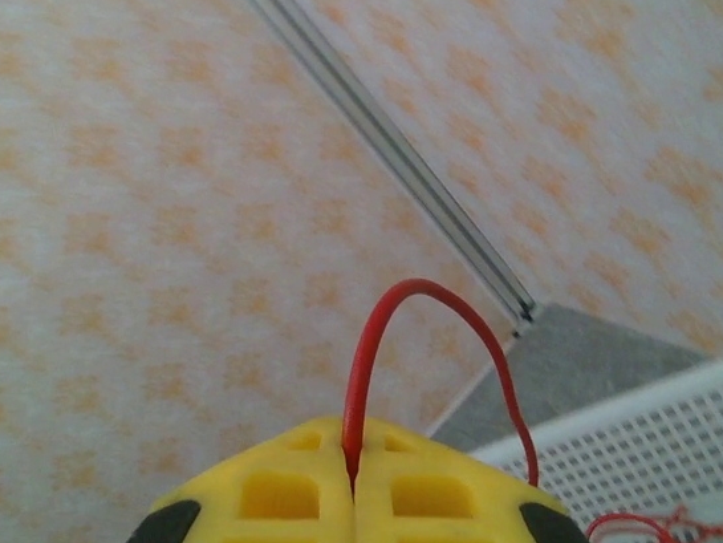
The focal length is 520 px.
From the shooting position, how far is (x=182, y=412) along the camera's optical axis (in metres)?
0.642

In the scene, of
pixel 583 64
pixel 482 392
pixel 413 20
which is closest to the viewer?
pixel 583 64

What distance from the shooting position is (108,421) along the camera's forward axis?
61.4 centimetres

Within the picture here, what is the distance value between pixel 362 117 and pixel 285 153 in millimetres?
103

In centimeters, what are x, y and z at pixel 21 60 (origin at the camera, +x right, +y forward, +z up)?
(-35.1, 52.0, 21.8)

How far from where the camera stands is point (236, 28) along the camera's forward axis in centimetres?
58.1

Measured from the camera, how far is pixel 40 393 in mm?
584

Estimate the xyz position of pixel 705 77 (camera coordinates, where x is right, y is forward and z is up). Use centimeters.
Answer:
(18.6, 27.4, 10.5)

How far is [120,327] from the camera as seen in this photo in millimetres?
600

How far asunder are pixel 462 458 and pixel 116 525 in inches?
27.72

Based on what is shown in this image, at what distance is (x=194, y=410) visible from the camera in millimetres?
646

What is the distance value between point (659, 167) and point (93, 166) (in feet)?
1.782

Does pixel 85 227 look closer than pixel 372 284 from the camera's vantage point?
Yes

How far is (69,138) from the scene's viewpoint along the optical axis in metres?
0.548

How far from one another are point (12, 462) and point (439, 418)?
522 mm

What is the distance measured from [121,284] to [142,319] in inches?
1.86

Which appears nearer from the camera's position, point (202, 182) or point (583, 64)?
point (583, 64)

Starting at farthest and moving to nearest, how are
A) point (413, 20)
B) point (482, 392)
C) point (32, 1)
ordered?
point (482, 392)
point (32, 1)
point (413, 20)

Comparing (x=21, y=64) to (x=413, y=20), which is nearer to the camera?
(x=413, y=20)

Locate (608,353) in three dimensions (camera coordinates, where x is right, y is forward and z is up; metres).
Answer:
(0.271, 0.573, -0.090)

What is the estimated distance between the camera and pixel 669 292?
465mm

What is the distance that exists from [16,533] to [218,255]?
15.41 inches

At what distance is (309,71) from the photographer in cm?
60.7
